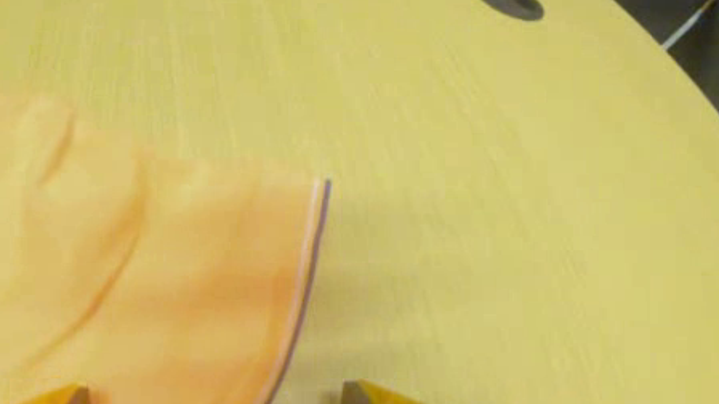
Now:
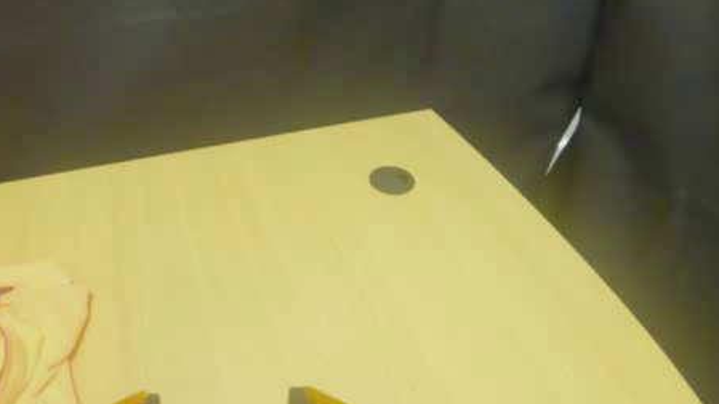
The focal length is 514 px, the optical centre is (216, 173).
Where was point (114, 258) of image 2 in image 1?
[25, 55]
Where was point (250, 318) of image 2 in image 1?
[266, 184]
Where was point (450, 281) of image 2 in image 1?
[625, 171]
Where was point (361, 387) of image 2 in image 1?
[498, 375]
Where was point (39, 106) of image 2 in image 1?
out of view
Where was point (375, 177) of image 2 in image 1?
out of view
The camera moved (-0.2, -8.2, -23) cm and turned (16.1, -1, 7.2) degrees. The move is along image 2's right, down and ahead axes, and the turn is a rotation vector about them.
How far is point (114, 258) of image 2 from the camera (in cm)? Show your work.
Match in image 1: (25, 55)
Lens distortion: too large to triangulate
Depth by eye ≈ 50.6 cm
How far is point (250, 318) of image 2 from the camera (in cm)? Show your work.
Match in image 1: (266, 184)
Lens distortion: too large to triangulate
Depth by eye ≈ 42.0 cm
